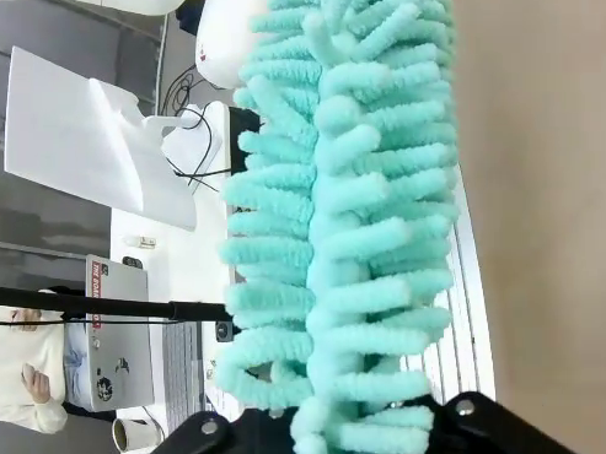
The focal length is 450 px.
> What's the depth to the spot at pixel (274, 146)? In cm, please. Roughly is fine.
12 centimeters.
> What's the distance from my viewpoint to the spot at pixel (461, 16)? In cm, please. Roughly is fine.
56 centimeters.
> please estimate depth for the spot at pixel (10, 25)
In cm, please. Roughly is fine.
250 centimeters.
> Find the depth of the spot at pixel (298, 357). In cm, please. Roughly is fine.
10 centimeters.
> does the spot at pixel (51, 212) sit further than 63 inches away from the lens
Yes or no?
Yes.
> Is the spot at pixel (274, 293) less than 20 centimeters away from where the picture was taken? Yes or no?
Yes.
